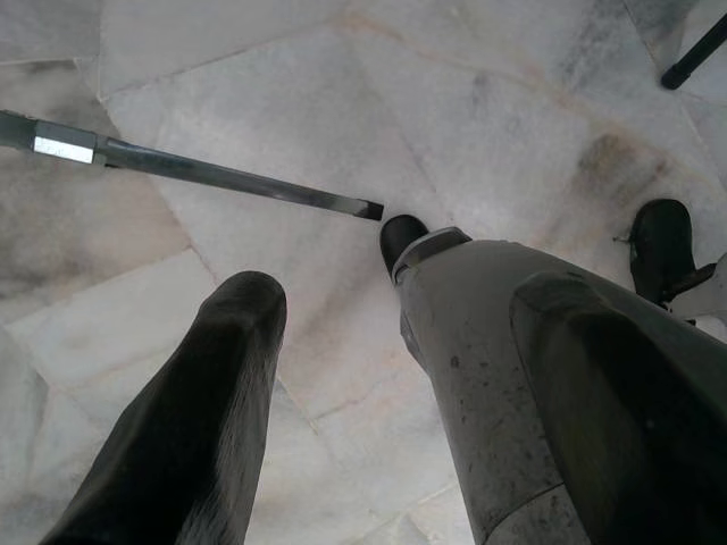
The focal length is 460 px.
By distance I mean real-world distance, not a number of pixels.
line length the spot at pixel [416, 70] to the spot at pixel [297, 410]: 476 mm.
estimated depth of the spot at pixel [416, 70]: 565 mm.
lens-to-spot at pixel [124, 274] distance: 613 mm.
